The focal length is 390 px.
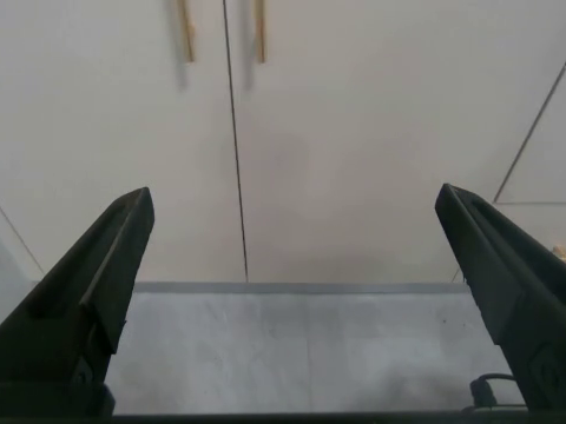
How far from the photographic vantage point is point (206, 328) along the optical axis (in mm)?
796

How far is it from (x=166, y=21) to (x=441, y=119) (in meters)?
0.359

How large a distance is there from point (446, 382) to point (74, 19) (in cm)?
82.1

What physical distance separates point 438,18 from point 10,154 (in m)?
0.581

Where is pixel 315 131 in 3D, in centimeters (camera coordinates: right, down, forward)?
(4.2, -10.8, 51.4)

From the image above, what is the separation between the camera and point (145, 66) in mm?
444

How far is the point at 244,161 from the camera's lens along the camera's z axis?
21.43 inches

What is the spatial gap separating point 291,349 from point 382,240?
0.956ft

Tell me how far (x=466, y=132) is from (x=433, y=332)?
45.9cm

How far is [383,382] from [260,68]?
1.988 ft

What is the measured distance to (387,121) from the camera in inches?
20.00

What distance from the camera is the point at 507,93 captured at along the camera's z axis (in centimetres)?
48.7

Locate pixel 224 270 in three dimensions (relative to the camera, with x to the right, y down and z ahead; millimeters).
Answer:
(-111, 111, 718)

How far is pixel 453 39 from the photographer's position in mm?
437

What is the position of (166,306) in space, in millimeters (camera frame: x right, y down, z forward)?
(-256, 209, 826)

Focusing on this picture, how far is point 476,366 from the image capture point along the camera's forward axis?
29.42 inches

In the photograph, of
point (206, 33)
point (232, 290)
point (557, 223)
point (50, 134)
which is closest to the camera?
point (206, 33)

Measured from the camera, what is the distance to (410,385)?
721 millimetres

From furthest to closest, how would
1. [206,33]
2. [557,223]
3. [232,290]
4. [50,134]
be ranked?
[232,290] → [557,223] → [50,134] → [206,33]

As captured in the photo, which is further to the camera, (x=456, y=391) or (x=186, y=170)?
(x=456, y=391)

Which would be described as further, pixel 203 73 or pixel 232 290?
pixel 232 290

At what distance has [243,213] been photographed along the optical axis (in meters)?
0.618

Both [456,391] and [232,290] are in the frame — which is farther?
[232,290]
